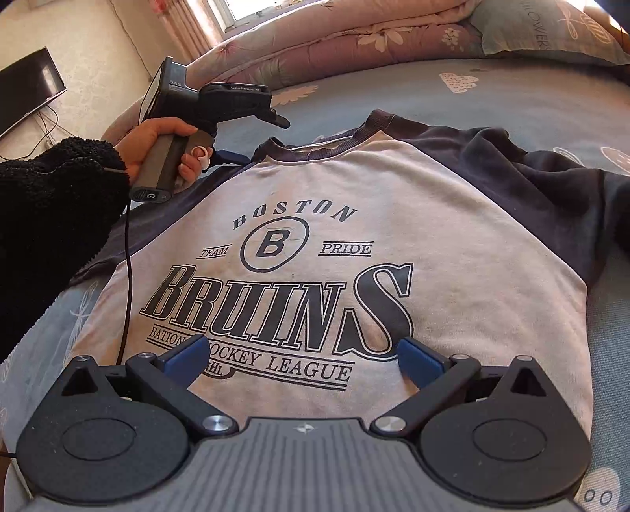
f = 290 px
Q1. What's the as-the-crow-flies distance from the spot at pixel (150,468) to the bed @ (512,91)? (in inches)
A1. 21.4 inches

